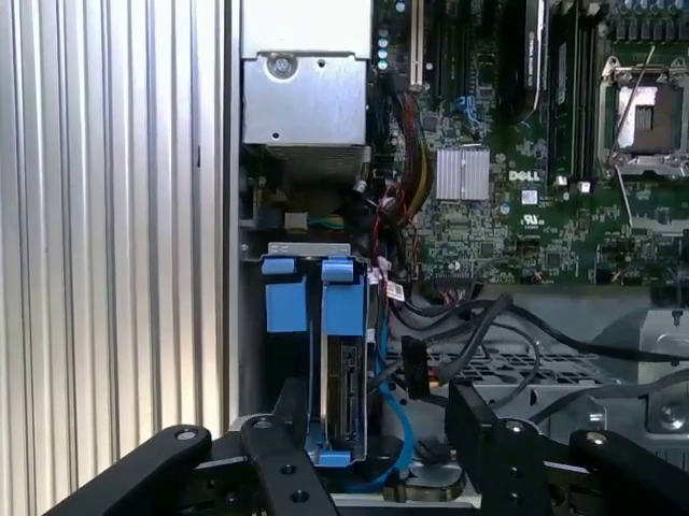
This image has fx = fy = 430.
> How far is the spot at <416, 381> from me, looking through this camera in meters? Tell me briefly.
About 0.17 m.
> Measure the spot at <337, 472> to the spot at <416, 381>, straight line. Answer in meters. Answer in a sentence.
I'd say 0.10 m.
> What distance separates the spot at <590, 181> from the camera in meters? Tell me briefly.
0.35 m or so.
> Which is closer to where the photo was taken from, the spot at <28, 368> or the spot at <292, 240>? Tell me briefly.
Should be the spot at <292, 240>.
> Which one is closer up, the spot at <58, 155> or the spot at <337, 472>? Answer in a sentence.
The spot at <337, 472> is the nearer one.
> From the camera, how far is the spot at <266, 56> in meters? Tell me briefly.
0.22 m, roughly.
